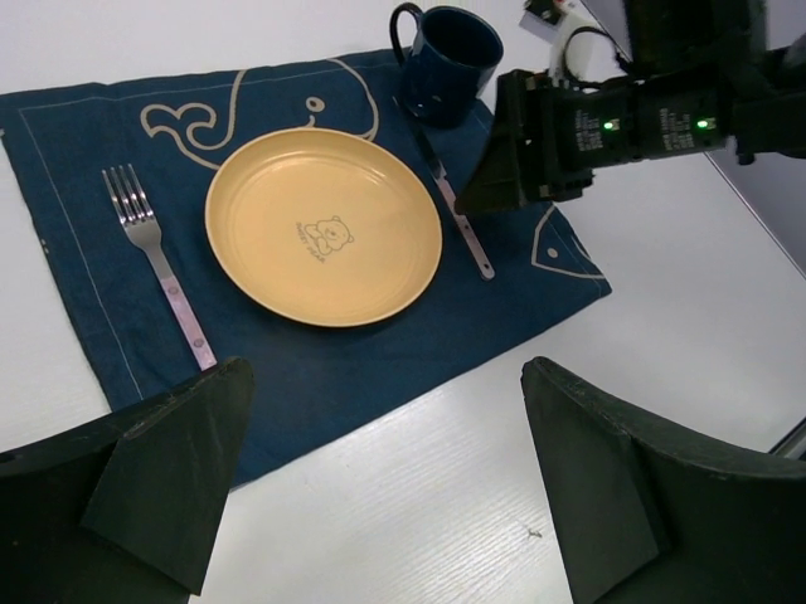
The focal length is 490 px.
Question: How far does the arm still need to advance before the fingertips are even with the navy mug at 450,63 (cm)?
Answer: 39.0 cm

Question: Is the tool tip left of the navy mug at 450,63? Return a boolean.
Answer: true

